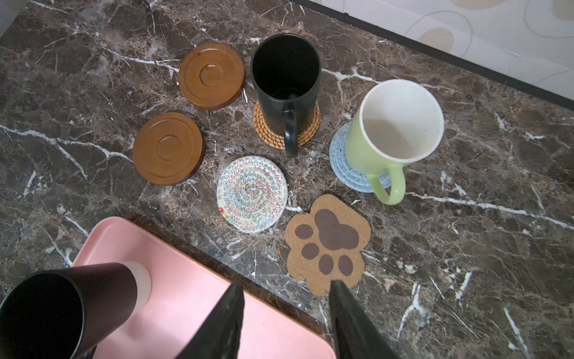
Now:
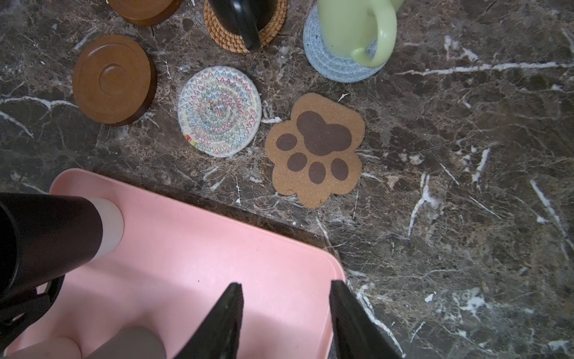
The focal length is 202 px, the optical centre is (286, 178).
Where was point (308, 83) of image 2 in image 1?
[329, 185]
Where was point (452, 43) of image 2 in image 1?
[447, 178]
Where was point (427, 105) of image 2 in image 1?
[423, 224]
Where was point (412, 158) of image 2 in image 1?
[407, 267]
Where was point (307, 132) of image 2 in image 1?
[322, 227]
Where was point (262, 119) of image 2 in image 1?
[286, 206]
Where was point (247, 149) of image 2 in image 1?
[270, 229]
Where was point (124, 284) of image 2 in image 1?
[134, 333]
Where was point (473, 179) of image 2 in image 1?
[457, 297]
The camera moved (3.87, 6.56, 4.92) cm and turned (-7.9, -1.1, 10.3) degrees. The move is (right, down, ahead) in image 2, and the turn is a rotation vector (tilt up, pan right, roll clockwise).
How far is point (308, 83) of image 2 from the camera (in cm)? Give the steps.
Match in image 1: (329, 185)
Lens distortion: small, but non-square pixels can throw off triangulation
Depth ≈ 24.8 cm
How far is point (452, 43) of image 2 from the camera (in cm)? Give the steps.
Match in image 1: (447, 178)
Lens distortion: small, but non-square pixels can throw off triangulation
Depth ≈ 23.7 cm
